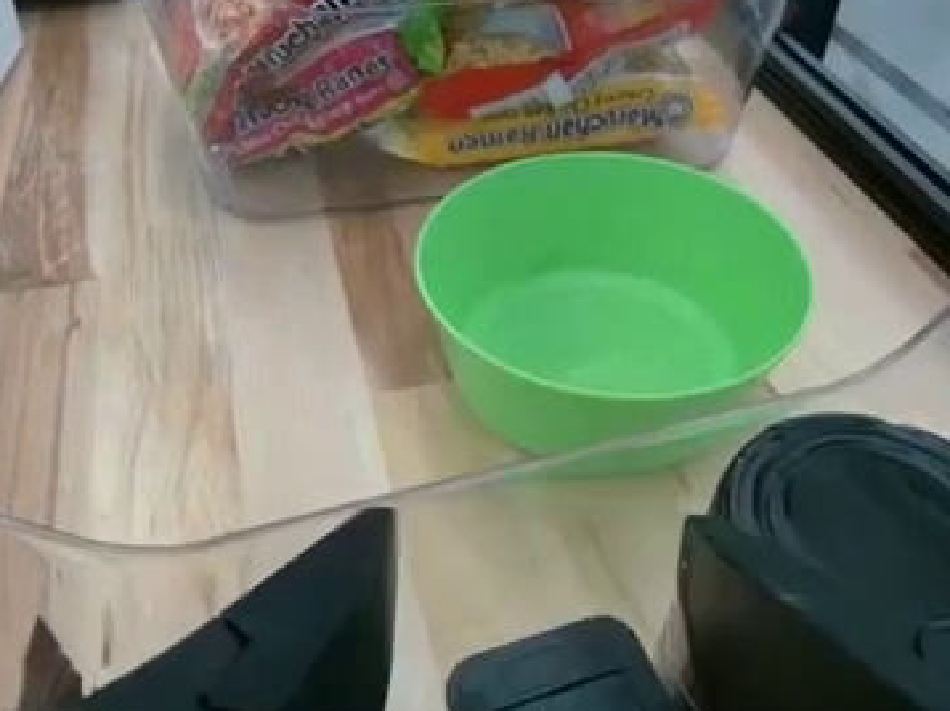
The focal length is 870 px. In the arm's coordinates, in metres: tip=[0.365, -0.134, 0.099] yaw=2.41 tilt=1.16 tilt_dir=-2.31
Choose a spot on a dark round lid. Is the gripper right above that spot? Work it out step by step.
Dark round lid: pixel (877, 502)
Going straight down, the gripper lands at: (532, 655)
Offset right in the picture: about 0.048 m
Offset up in the picture: about 0.012 m
Picture right, in the arm's axes = (cos(yaw), sin(yaw)) = (cos(2.41), sin(2.41)) = (-0.744, 0.668)
Picture up, in the arm's axes = (-sin(yaw), cos(yaw)) = (-0.668, -0.744)
Move = offset right * picture right + offset up * picture up = 0.048 * (-0.744, 0.668) + 0.012 * (-0.668, -0.744) = (-0.044, 0.023) m
New position = tip + move = (0.365, -0.134) + (-0.044, 0.023) = (0.321, -0.111) m
Length of the move = sqrt((-0.044)^2 + 0.023^2) = 0.050 m
Lined up (within 0.02 m)? 0.050 >= 0.02, so no
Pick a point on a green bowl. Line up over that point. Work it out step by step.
Green bowl: pixel (611, 274)
Going straight down, the gripper lands at: (532, 655)
Offset right in the picture: about 0.044 m
Offset up in the picture: about 0.193 m
Picture right, in the arm's axes = (cos(yaw), sin(yaw)) = (cos(2.41), sin(2.41)) = (-0.744, 0.668)
Picture up, in the arm's axes = (-sin(yaw), cos(yaw)) = (-0.668, -0.744)
Move = offset right * picture right + offset up * picture up = 0.044 * (-0.744, 0.668) + 0.193 * (-0.668, -0.744) = (-0.162, -0.114) m
New position = tip + move = (0.365, -0.134) + (-0.162, -0.114) = (0.203, -0.248) m
Length of the move = sqrt((-0.162)^2 + (-0.114)^2) = 0.198 m
Already lined up (within 0.02 m)? 0.198 >= 0.02, so no
